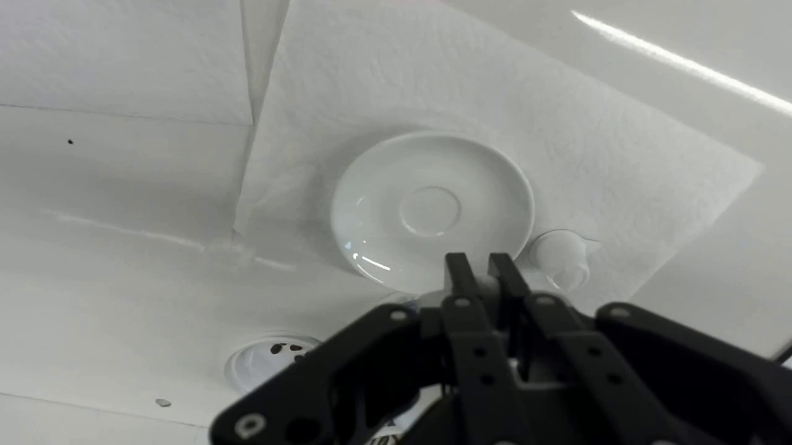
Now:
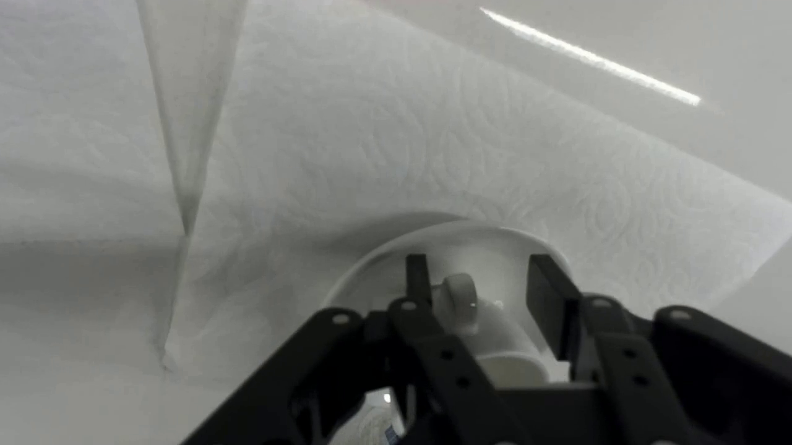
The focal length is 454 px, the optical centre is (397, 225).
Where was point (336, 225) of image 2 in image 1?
[353, 129]
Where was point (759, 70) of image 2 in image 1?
[684, 28]
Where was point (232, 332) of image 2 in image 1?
[280, 208]
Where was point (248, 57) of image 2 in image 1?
out of view
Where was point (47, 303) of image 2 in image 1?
[166, 165]
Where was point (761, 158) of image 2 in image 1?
[702, 107]
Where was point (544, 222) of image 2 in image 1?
[513, 145]
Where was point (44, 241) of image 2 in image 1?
[169, 118]
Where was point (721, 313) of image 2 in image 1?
[690, 259]
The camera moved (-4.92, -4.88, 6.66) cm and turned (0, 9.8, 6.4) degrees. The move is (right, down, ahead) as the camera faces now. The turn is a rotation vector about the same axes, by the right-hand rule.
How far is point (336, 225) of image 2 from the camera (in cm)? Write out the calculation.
Same point in image 1: (353, 129)
Lens distortion: small
Without the rotation = (353, 129) rotated by (0, -9.8, -6.4) degrees = (262, 136)
Disparity in y = 136 - 225 = -89 px
Pixels from centre = 136 - 225 = -89 px
Depth = (focal length × move down - pixels from centre × move ahead) / disparity = (454 × (-4.88) - (-89) × 6.66) / (-89) = (-2215.52 - (-592.74)) / (-89) = -1622.78 / (-89) = 18.2 cm
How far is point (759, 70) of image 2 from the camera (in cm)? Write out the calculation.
Same point in image 1: (684, 28)
Lens distortion: small
Without the rotation = (684, 28) rotated by (0, -9.8, -6.4) degrees = (564, 20)
Disparity in x = 564 - 759 = -195 px
Pixels from centre = 564 - 397 = 167 px
Depth = (focal length × move right - pixels from centre × move ahead) / disparity = (454 × (-4.92) - 167 × 6.66) / (-195) = (-2233.68 - 1112.22) / (-195) = -3345.9 / (-195) = 17.2 cm
